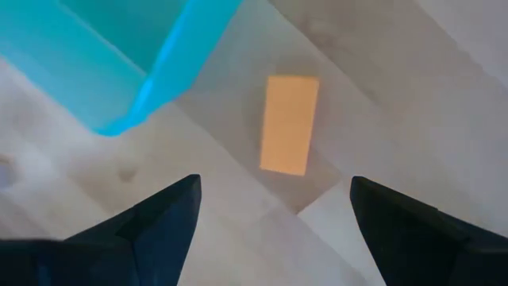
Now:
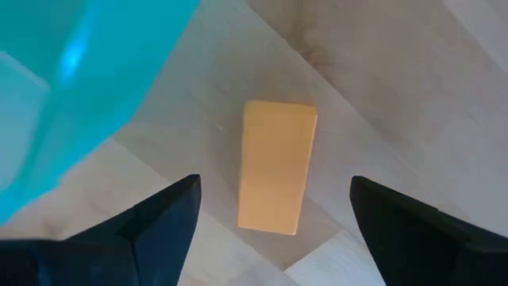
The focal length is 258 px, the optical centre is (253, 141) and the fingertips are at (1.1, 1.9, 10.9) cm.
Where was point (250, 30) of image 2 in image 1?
[273, 23]
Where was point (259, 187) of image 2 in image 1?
[276, 136]
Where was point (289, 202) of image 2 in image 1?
[298, 149]
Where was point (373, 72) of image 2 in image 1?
[363, 51]
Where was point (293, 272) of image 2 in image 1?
[304, 215]
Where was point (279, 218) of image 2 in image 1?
[291, 160]
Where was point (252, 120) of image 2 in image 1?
[272, 90]
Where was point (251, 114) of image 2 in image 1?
[271, 86]
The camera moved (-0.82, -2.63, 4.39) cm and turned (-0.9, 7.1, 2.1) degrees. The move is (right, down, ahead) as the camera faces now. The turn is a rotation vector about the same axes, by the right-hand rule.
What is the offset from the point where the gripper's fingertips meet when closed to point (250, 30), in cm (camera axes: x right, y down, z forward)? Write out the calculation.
Match in image 1: (273, 23)
Lens distortion: small
With the camera's turn undone = (273, 23) rotated by (0.9, -7.1, -2.1) degrees = (237, 18)
Shift in x = 237 - 250 = -13 px
Pixels from centre = 237 - 253 = -16 px
Depth = (focal length · move right - pixels from centre · move ahead) / shift = (258 · (-0.82) - (-16) · 4.39) / (-13) = (-211.56 - (-70.24)) / (-13) = -141.32 / (-13) = 10.9 cm
Right of the camera = (x - centre x) · depth / focal length = (250 - 253) · 10.9 / 258 = -0.1 cm
Down from the camera = (y - centre y) · depth / focal length = (30 - 141) · 10.9 / 258 = -4.7 cm
From the fingertips = (right, down, depth) - fingertips = (-0.1, -4.7, 10.9) - (1.1, 1.9, 10.9) = (-1.2, -6.6, 0.0) cm
Would the fingertips close on that exact spot? no
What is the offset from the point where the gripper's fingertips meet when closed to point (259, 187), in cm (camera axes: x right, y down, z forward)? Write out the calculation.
Match in image 1: (276, 136)
Lens distortion: small
With the camera's turn undone = (276, 136) rotated by (0.9, -7.1, -2.1) degrees = (244, 132)
Shift in y = 132 - 187 = -55 px
Pixels from centre = 132 - 141 = -9 px
Depth = (focal length · move down - pixels from centre · move ahead) / shift = (258 · (-2.63) - (-9) · 4.39) / (-55) = (-678.54 - (-39.51)) / (-55) = -639.03 / (-55) = 11.6 cm
Right of the camera = (x - centre x) · depth / focal length = (259 - 253) · 11.6 / 258 = 0.3 cm
Down from the camera = (y - centre y) · depth / focal length = (187 - 141) · 11.6 / 258 = 2.1 cm
From the fingertips = (right, down, depth) - fingertips = (0.3, 2.1, 11.6) - (1.1, 1.9, 10.9) = (-0.8, 0.2, 0.7) cm
Would the fingertips close on that exact spot? maybe
